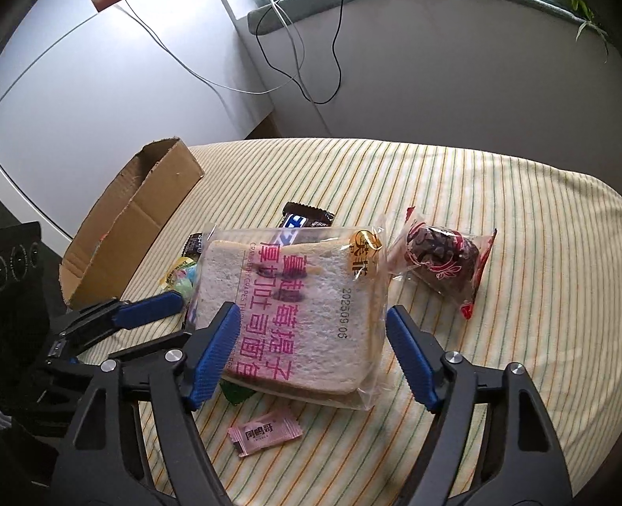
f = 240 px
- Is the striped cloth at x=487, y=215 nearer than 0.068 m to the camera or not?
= No.
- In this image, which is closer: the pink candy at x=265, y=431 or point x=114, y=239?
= pink candy at x=265, y=431
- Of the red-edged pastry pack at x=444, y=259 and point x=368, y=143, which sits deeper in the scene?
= point x=368, y=143
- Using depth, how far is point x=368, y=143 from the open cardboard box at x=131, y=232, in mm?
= 280
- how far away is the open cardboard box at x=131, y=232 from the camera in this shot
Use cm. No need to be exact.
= 22
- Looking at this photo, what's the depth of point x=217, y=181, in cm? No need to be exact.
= 27
